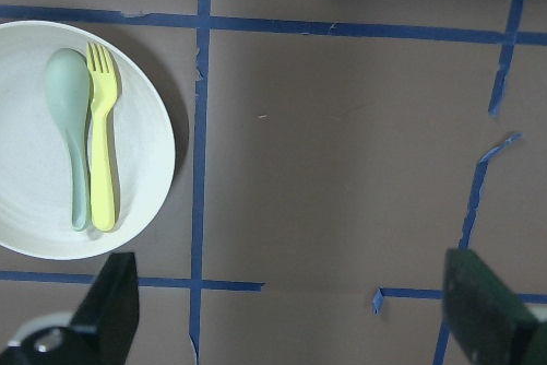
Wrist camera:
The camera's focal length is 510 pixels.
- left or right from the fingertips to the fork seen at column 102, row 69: Left
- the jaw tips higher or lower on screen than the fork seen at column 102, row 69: Lower
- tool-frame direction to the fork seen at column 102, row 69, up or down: Up
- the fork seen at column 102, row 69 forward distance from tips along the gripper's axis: 25.3 cm
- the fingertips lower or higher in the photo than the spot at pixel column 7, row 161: Lower
